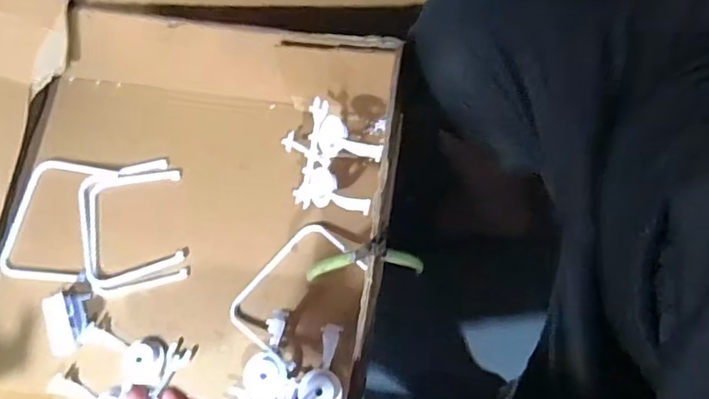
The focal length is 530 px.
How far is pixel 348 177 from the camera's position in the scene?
621mm

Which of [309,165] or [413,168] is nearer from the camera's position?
[309,165]

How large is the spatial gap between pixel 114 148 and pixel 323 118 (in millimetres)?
257

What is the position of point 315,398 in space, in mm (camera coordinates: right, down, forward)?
(-37, 190, 510)

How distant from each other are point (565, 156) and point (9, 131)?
1.911 ft

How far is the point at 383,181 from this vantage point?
1.500 ft

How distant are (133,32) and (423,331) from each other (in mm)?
585

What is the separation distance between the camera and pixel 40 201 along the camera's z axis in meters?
0.608

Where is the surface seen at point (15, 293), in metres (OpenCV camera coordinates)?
(-0.363, 0.100, 0.572)

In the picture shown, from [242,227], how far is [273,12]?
0.790 ft

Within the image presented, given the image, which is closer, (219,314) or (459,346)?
(219,314)

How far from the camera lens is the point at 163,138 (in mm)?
627

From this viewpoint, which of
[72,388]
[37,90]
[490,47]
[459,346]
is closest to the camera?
[490,47]

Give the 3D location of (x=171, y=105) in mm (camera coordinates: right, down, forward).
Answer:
(-220, -113, 644)

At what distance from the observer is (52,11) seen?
520 millimetres

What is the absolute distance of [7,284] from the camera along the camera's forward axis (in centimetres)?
57.6

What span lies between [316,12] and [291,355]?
37.1 centimetres

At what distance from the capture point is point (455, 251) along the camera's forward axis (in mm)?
840

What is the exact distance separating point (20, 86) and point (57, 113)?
0.048 meters

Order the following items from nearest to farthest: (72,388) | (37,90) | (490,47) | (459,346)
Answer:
(490,47)
(72,388)
(37,90)
(459,346)

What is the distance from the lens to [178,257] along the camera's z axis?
0.581 metres

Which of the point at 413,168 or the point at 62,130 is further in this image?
the point at 413,168

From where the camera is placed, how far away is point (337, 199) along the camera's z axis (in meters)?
0.532
